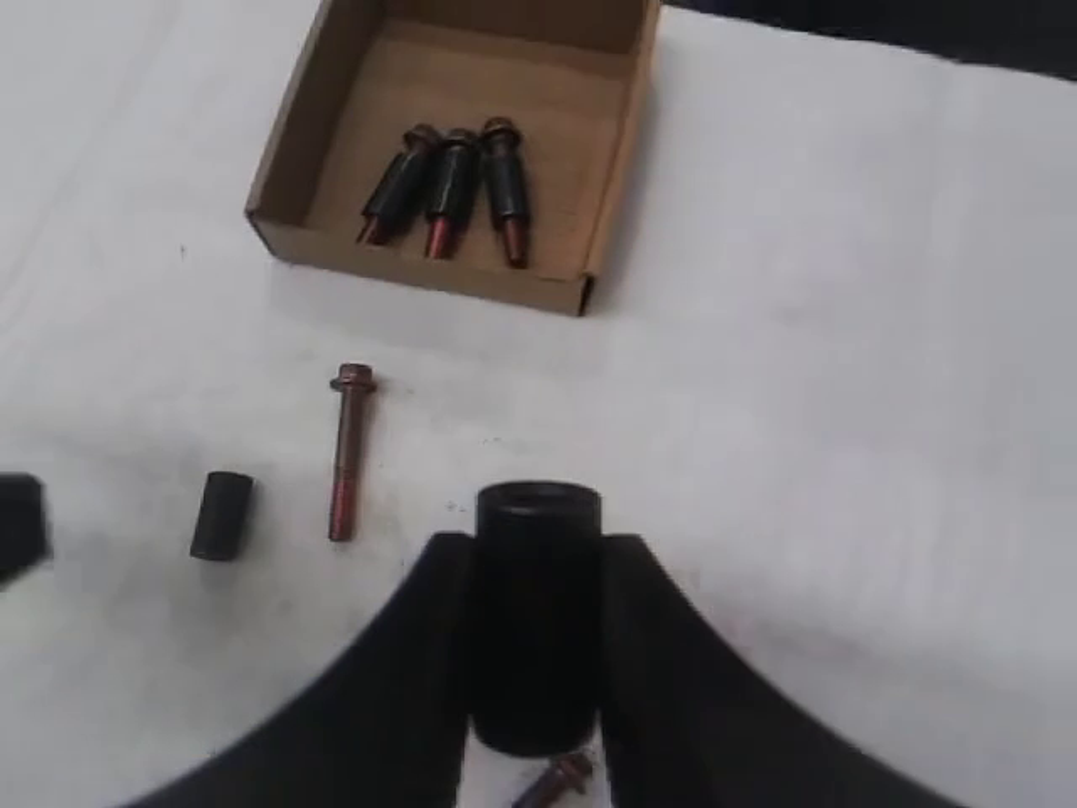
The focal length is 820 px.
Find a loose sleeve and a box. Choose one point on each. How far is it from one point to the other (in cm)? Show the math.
Loose sleeve: pixel (221, 517), depth ≈ 33.3 cm
Box: pixel (615, 169), depth ≈ 36.2 cm
Difference across the image ≈ 21.8 cm
Depth difference = 36.2 - 33.3 = 2.9 cm
Straight-line distance = √(difference across the image² + depth difference²) = √(21.8² + 2.9²) = 22.0 cm
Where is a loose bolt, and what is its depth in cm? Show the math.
Position in the image: (345, 457)
Edge pixels: (351, 539), (353, 364)
Size in pixels = √((353 - 351)² + (539 - 364)²) = 175 px
Physical size ≈ 7.4 cm
Depth = focal length × physical size / size in pixels = 820 × 7.4 / 175 = 34.7 cm
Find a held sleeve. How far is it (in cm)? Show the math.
Position in the image: (535, 615)
Edge pixels: (531, 758), (535, 482)
Size in pixels = √((535 - 531)² + (758 - 482)²) = 276 px
Physical size ≈ 3.6 cm
Depth = focal length × physical size / size in pixels = 820 × 3.6 / 276 = 10.7 cm
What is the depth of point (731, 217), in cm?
39.9
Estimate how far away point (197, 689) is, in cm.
32.5
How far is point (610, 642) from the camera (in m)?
0.10
